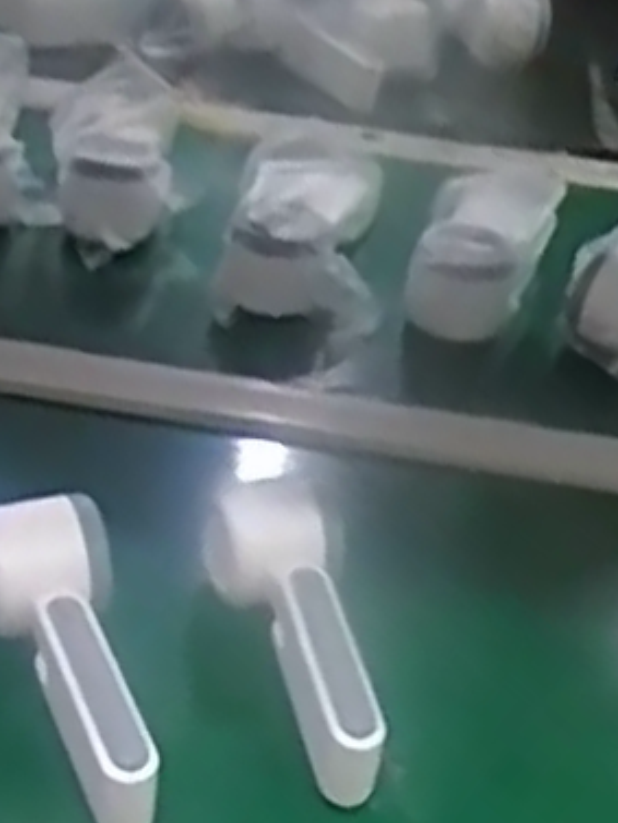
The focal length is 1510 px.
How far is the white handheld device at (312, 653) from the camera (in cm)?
62.8
